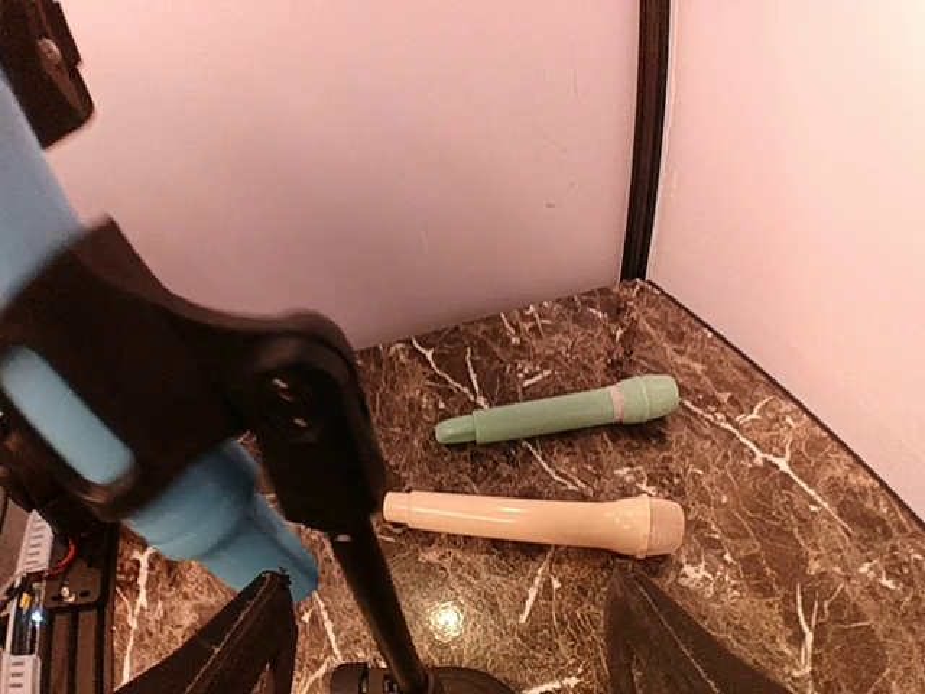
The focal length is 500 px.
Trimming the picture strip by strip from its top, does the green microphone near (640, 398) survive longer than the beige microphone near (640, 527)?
No
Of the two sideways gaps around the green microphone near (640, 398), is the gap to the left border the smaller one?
No
